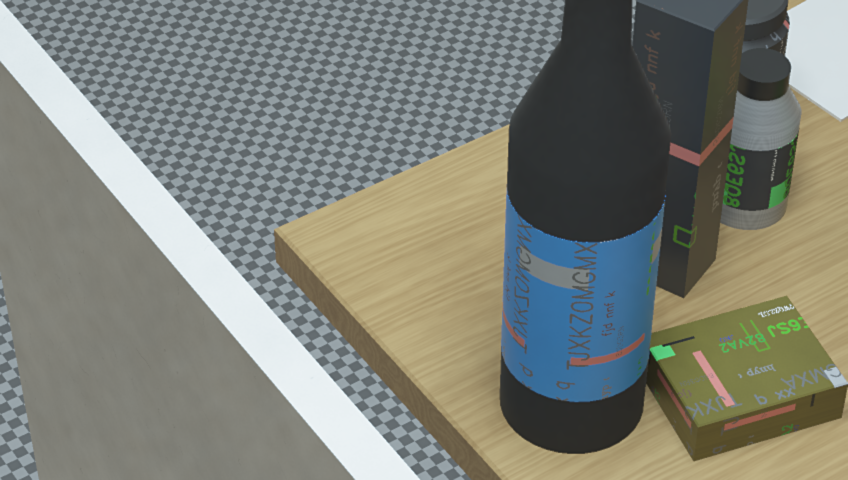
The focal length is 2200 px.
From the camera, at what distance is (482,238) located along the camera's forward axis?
1.246m

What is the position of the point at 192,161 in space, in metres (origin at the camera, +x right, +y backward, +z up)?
(-0.286, -2.711, 0.097)

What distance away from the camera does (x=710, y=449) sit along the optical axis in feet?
3.682

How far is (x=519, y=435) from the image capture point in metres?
1.138

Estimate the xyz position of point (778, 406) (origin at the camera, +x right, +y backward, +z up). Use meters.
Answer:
(0.181, -1.119, -0.085)

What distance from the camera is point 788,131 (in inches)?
47.49

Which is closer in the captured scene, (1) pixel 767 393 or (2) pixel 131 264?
(2) pixel 131 264

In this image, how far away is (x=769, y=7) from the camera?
1.229 meters

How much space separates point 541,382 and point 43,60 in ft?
0.964

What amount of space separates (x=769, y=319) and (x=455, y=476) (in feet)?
3.972

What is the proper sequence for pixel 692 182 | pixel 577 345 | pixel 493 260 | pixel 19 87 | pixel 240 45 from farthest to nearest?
pixel 240 45 > pixel 493 260 > pixel 692 182 > pixel 577 345 > pixel 19 87

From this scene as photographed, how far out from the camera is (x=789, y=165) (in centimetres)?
122.9

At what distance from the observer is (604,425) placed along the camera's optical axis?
1.118 metres

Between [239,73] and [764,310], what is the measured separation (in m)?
1.741

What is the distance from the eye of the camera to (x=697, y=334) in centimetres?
115.2

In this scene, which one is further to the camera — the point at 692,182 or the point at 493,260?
the point at 493,260

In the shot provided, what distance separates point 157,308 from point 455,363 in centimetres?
26.1
